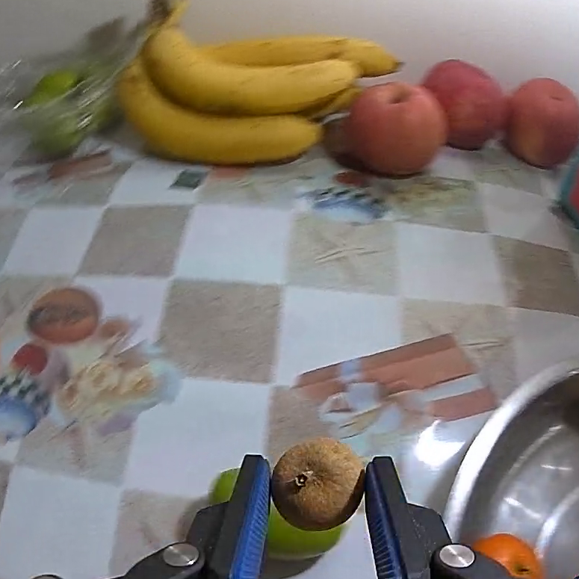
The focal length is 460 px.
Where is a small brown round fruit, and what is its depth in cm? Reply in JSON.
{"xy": [318, 474], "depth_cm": 11.2}
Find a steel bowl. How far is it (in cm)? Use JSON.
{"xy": [538, 477], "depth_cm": 20.4}
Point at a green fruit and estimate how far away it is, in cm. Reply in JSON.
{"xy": [285, 541], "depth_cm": 16.3}
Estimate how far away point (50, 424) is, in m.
0.209
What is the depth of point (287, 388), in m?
0.225
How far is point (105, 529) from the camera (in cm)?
18.5
